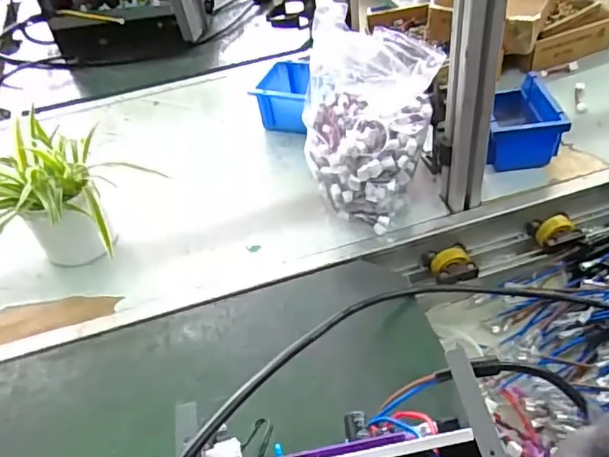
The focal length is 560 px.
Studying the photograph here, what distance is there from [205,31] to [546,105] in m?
0.698

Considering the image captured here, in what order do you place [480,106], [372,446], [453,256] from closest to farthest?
1. [372,446]
2. [480,106]
3. [453,256]

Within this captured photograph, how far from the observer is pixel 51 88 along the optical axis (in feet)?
3.585

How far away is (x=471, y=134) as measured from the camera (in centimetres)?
63.1

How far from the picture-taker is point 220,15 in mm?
1187

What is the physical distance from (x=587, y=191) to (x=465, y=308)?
0.821ft

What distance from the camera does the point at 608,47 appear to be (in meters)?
0.935

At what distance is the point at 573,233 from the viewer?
2.256 feet

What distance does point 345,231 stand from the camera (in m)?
0.695

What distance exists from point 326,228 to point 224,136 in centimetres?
29.4

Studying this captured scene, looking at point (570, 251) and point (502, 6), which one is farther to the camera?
point (570, 251)

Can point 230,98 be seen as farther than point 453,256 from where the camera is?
Yes

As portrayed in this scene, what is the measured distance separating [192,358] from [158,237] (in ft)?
0.693

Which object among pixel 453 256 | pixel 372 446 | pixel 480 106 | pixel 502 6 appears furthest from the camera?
pixel 453 256

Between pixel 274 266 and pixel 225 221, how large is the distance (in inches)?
4.86

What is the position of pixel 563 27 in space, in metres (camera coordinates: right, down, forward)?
(0.426, -0.330, 0.910)

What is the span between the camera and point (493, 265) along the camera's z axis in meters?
0.706

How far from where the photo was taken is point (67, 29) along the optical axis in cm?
108.1

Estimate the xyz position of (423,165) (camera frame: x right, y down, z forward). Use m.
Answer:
(0.163, -0.086, 0.762)

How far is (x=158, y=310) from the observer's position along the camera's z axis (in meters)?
0.649

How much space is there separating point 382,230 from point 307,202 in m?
0.128

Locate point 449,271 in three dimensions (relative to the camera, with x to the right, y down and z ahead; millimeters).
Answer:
(177, 53, 677)

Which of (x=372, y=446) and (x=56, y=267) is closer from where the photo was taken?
(x=372, y=446)
